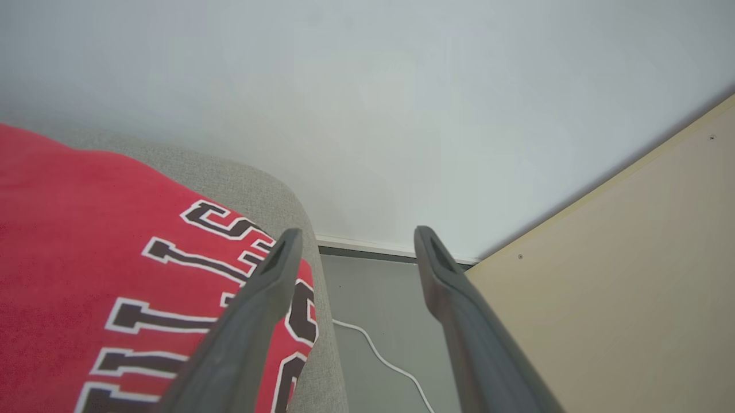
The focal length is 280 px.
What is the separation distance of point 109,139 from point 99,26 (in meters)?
0.14

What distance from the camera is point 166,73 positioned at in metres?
0.33

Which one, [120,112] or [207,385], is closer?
[207,385]

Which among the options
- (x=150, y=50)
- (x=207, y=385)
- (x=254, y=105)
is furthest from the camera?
(x=254, y=105)

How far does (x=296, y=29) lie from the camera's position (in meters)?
0.32

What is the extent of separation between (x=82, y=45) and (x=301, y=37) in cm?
23.4

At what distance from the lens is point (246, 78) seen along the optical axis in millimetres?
352

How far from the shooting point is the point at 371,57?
0.36 meters

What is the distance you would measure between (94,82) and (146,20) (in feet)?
0.34

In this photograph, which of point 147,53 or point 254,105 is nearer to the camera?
point 147,53

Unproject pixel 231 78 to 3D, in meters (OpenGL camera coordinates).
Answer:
(-0.172, 0.186, -0.348)

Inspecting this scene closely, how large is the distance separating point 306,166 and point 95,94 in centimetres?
27.7

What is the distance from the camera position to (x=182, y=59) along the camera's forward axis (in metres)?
0.32

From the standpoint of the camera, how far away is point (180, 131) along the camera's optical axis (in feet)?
1.25

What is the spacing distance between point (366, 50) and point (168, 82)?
24.5 centimetres

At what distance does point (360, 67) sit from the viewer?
0.37m

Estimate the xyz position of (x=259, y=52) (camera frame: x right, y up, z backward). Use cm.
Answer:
(-13.0, 21.0, -33.2)

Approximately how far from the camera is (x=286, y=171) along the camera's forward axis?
1.552 feet

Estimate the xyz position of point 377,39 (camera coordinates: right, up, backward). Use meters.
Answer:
(0.011, 0.235, -0.348)

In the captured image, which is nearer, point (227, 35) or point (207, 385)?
point (207, 385)

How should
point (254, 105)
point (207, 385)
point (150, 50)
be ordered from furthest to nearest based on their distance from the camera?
point (254, 105) > point (150, 50) > point (207, 385)

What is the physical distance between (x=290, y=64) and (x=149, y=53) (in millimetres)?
156

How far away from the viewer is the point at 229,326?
0.07 meters
